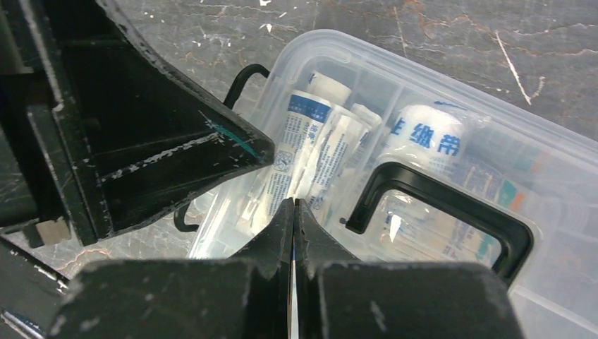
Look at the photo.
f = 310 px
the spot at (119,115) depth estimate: 10.1 centimetres.
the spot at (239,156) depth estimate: 14.2 centimetres.
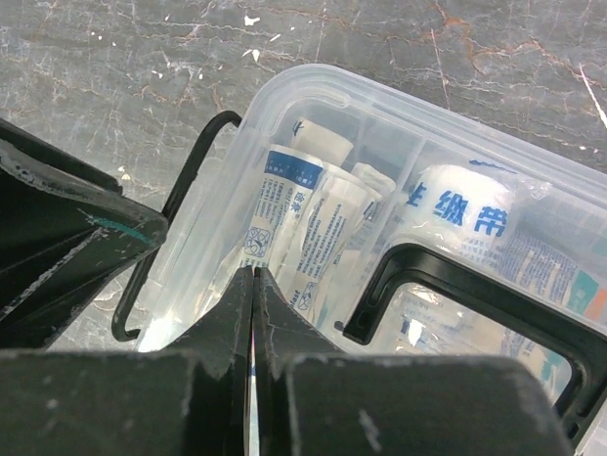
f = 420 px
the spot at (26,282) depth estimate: 11.1 centimetres.
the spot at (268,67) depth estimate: 29.2 centimetres.
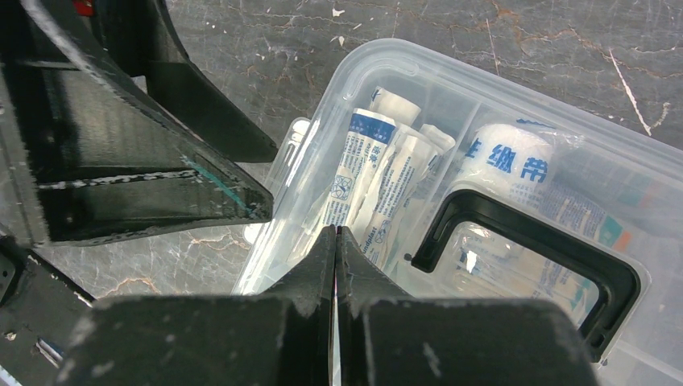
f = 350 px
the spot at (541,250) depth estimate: 13.7 centimetres.
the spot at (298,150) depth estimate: 16.7 centimetres.
